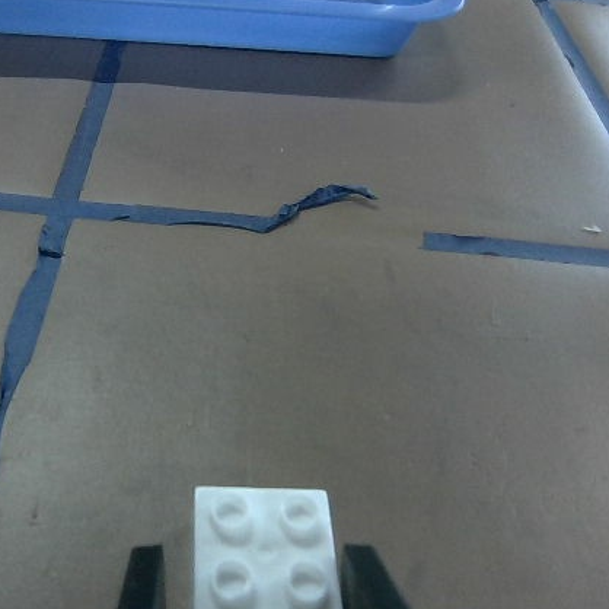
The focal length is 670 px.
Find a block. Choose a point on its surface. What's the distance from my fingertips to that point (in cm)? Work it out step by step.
Where the fingertips would meet: pixel (253, 590), depth ~ 16.0 cm
Block: pixel (265, 576), depth ~ 14.4 cm
Forward = object depth - fingertip depth = 14.4 - 16.0 = -1.6 cm
Right of the fingertips ~ 0.2 cm
Down from the fingertips ~ -0.9 cm
Total distance = sqrt(forward**2 + right**2 + down**2) = sqrt((-1.6)**2 + 0.2**2 + (-0.9)**2) = 1.8 cm
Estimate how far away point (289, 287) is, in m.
0.233
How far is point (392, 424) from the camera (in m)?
0.198
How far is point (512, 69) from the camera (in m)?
0.348
